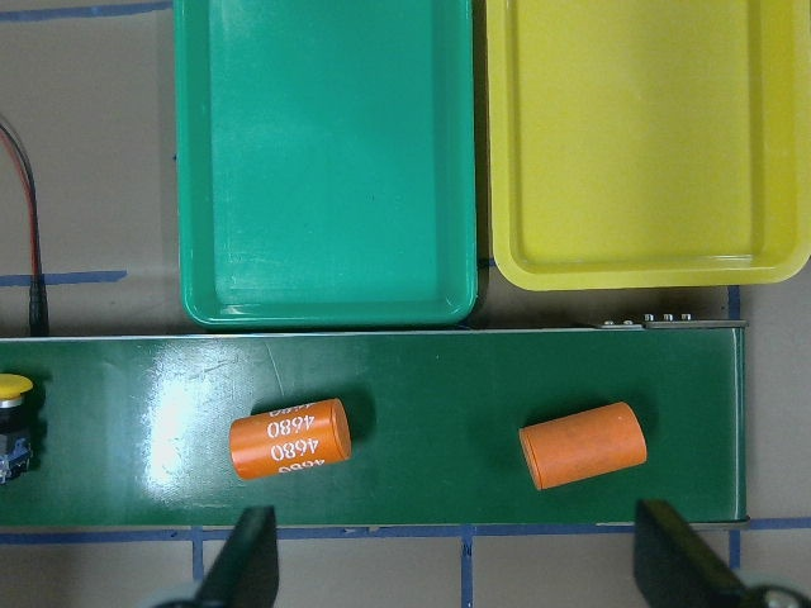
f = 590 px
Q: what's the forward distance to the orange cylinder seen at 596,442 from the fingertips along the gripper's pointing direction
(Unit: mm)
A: 266 mm
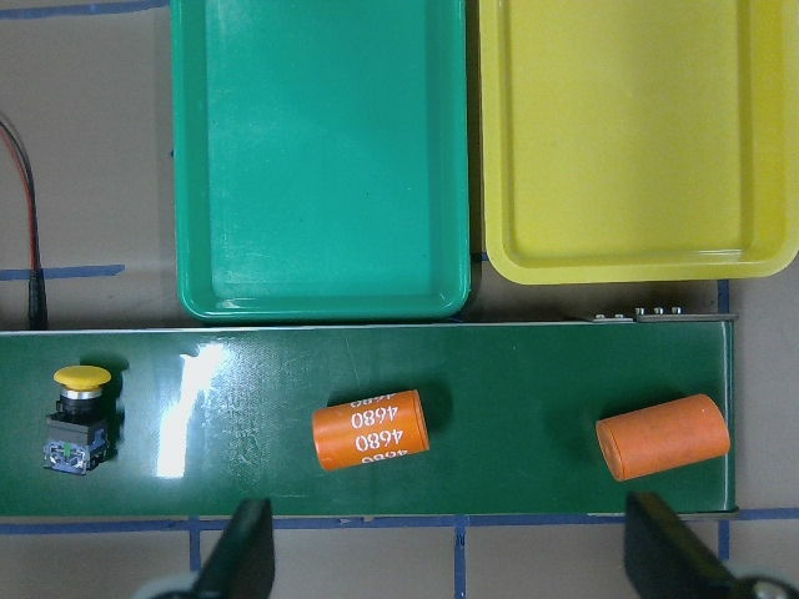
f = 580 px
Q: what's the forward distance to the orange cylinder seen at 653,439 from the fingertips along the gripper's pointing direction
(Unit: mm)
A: 266 mm
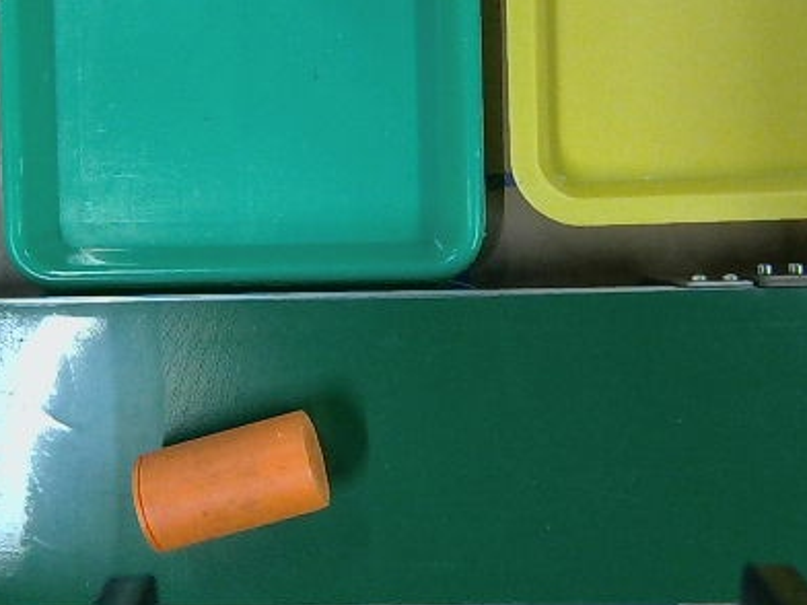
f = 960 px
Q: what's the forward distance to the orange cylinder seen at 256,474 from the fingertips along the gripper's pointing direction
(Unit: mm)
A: 269 mm
